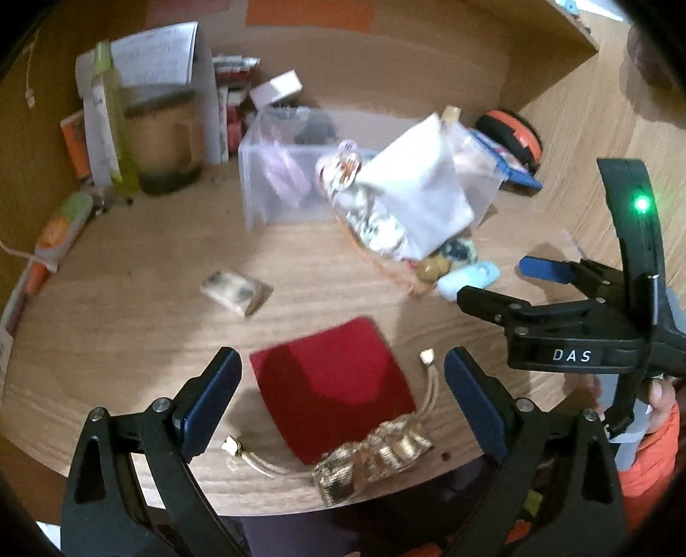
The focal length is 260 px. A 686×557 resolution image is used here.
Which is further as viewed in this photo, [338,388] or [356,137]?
[356,137]

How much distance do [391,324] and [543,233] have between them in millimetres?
317

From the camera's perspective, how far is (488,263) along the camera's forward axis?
21.4 cm

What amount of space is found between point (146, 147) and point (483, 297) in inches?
13.34

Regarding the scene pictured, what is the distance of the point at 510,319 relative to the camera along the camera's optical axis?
11.9 centimetres

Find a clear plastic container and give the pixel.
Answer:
[275,206]

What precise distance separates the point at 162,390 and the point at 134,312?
0.227 feet

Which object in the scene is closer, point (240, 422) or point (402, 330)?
point (240, 422)

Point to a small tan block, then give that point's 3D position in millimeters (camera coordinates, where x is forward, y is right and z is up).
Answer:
[234,291], at (161, -71, -9)

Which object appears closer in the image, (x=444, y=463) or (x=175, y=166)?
(x=444, y=463)

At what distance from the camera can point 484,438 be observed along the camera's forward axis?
6.6 cm

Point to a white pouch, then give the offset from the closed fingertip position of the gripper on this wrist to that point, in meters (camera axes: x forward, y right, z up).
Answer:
(419,192), offset (0.044, 0.055, 0.095)

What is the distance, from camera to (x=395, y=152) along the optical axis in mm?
167

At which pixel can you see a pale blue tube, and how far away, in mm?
(470, 278), 196 mm

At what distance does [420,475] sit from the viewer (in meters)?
0.107

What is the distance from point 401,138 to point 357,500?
22.5cm

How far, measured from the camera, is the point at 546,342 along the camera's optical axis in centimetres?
9.2

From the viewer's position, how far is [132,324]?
0.140 metres

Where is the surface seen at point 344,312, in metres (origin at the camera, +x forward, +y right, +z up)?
(0.176, 0.001, -0.023)

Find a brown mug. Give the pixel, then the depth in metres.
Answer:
(165, 141), 0.205 metres

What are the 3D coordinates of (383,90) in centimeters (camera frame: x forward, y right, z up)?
(38.6, 7.2, 33.9)

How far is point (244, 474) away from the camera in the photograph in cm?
9.7
